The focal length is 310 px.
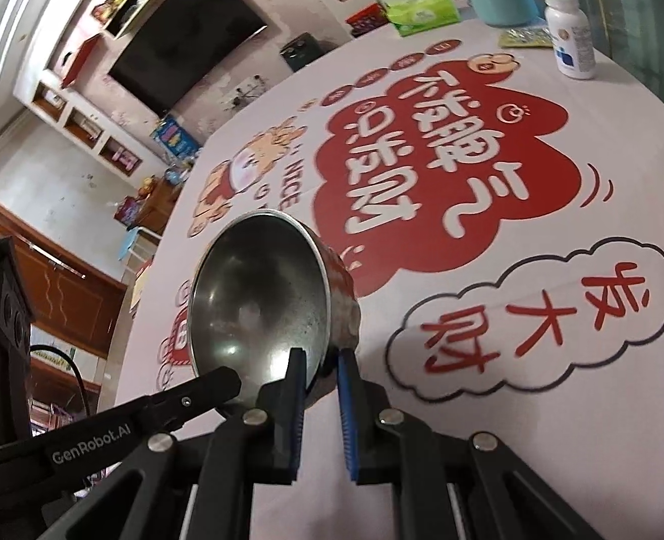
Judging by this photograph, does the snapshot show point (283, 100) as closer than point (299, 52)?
Yes

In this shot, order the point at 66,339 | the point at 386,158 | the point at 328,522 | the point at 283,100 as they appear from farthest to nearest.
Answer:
the point at 66,339 > the point at 283,100 > the point at 386,158 > the point at 328,522

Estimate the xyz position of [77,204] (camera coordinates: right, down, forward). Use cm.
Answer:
(-293.9, -78.6, 262.8)

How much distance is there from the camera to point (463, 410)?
16.3 cm

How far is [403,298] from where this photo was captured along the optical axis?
226 mm

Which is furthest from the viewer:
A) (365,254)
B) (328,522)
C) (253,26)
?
(253,26)

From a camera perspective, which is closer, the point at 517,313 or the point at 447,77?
the point at 517,313

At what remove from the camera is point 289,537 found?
0.168 metres

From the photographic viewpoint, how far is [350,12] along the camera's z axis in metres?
1.319

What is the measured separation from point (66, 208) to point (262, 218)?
12.561 feet

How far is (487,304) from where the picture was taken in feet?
0.612

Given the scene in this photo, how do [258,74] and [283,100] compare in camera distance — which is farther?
[258,74]

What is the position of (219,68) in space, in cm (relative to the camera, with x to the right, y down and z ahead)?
(-75.4, -138.1, 167.9)

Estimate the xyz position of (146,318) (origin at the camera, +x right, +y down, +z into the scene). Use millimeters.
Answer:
(-336, 86, 481)

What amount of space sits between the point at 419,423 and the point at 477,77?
39.4cm

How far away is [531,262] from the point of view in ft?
0.590

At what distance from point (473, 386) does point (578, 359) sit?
0.232 ft

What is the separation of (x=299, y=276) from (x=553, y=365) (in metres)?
0.162

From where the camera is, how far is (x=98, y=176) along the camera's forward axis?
2889 mm

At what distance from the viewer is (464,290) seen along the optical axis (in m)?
0.201

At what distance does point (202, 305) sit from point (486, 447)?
173 mm

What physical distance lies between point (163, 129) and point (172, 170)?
13.91 inches

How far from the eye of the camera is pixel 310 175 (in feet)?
1.255
